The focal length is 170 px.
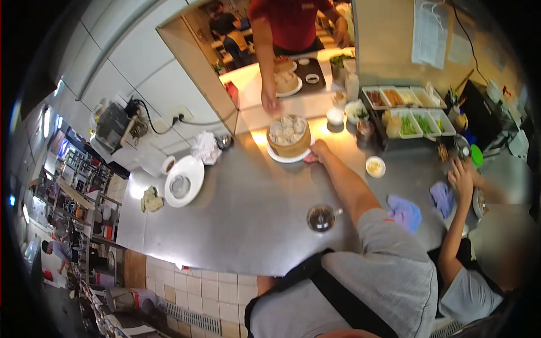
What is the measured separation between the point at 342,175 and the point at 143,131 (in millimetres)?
888

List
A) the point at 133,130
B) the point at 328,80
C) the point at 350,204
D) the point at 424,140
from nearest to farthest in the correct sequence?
the point at 350,204, the point at 424,140, the point at 133,130, the point at 328,80

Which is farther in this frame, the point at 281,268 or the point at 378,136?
the point at 378,136

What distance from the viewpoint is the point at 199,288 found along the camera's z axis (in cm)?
134.0

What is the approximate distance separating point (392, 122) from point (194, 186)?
80.0 centimetres

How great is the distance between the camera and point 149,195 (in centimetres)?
78.0

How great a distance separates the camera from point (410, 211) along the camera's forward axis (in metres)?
0.426

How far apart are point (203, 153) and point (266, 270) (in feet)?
1.809

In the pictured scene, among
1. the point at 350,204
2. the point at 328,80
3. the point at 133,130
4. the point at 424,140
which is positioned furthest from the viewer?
the point at 328,80

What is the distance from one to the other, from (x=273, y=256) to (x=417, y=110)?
800 mm

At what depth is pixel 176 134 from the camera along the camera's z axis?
0.743 meters

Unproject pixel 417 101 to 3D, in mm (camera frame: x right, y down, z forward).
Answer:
(640, -350, 527)

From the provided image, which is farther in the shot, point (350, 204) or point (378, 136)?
point (378, 136)

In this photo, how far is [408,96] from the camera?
547mm

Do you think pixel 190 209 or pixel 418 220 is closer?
pixel 418 220

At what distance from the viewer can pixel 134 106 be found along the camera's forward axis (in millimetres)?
498

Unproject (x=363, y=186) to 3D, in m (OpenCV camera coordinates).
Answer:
(0.212, 0.019, 0.380)

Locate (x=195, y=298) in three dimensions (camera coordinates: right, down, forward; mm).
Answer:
(-814, 1222, 1293)

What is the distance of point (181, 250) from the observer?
2.076 feet

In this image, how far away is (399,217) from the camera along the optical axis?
1.397ft

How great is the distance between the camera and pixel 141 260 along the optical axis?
162.0 cm

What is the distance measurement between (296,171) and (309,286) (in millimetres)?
431

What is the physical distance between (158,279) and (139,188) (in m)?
1.452
